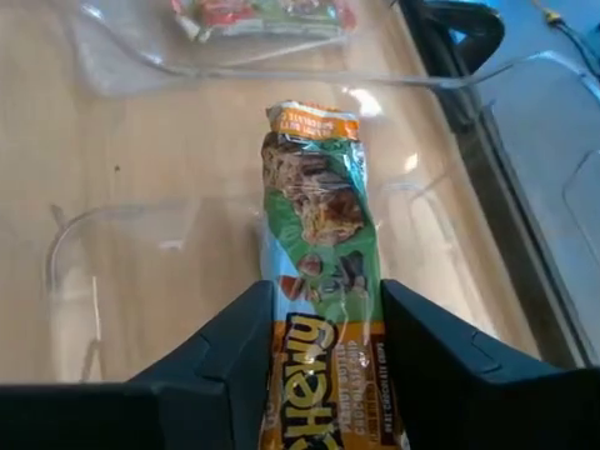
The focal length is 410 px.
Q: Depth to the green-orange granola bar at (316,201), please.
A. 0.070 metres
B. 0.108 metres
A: B. 0.108 metres
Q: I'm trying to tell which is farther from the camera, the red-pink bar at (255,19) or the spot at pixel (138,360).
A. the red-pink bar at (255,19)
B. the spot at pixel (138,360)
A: A. the red-pink bar at (255,19)
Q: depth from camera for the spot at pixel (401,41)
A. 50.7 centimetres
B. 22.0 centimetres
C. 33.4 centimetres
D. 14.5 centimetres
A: C. 33.4 centimetres
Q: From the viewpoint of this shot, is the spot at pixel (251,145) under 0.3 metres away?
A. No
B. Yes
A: B. Yes
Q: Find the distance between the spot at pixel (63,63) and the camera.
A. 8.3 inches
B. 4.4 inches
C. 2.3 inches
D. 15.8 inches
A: A. 8.3 inches
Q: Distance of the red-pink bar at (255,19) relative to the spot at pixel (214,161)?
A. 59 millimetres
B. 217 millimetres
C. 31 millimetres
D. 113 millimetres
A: D. 113 millimetres
